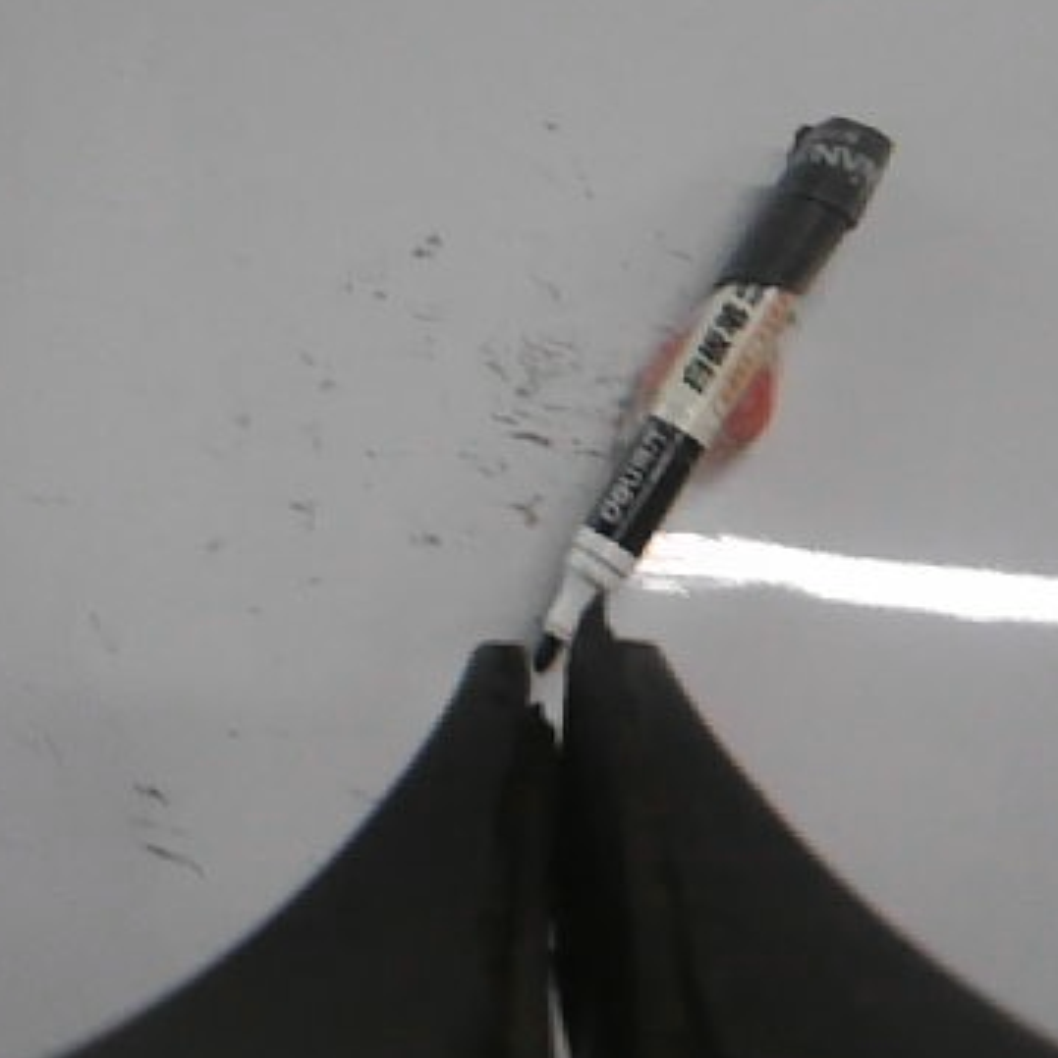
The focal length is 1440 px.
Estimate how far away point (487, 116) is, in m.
0.34
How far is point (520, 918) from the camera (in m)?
0.08
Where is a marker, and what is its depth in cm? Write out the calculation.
Location: (838, 160)
Opposite edges: (666, 377), (730, 413)
Span in the image = √((730 − 666)² + (413 − 377)²) = 73 px
Physical span ≈ 1.6 cm
Depth = focal length × physical span ÷ span in the image = 1440 × 1.6 ÷ 73 = 31.6 cm
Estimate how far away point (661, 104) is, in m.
0.34
